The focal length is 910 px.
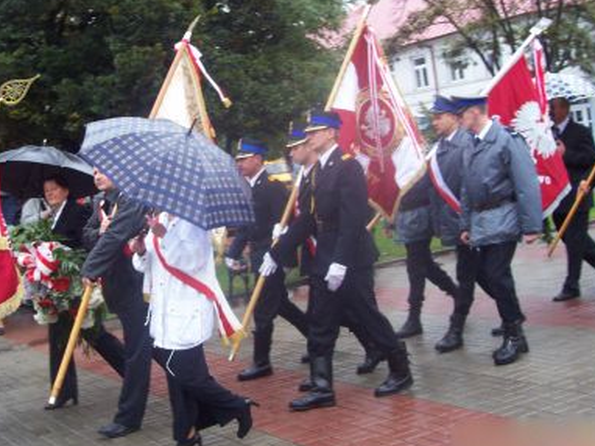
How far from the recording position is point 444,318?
9.87 m

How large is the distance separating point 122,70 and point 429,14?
9587 mm

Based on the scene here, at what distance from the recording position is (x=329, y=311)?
6.71 meters

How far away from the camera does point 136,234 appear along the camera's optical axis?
6.36 meters

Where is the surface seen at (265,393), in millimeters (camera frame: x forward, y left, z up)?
(7438, 262, -1368)

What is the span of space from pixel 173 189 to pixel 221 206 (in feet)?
0.98

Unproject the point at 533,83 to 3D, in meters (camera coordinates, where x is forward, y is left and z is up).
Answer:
(9.68, -2.45, 1.46)

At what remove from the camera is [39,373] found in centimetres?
925

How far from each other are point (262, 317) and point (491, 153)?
2331 millimetres

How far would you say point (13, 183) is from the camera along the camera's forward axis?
355 inches

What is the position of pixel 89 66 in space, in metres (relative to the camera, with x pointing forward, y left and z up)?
(16.74, 3.90, 2.94)

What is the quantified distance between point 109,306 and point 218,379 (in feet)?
5.59

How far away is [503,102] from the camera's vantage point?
9.51 meters

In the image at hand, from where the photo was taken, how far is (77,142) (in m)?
17.1

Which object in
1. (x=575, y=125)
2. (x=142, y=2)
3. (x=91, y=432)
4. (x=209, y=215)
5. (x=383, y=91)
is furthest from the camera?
(x=142, y=2)

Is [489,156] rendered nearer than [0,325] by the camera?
Yes

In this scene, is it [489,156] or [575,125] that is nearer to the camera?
[489,156]

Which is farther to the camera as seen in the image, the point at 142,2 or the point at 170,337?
the point at 142,2

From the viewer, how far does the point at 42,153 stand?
8591 mm

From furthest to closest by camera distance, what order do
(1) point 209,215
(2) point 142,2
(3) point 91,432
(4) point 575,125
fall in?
(2) point 142,2, (4) point 575,125, (3) point 91,432, (1) point 209,215

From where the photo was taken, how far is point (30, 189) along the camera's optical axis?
9.12 m

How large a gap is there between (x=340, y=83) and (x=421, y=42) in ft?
52.4

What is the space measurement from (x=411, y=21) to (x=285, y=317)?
51.2 feet
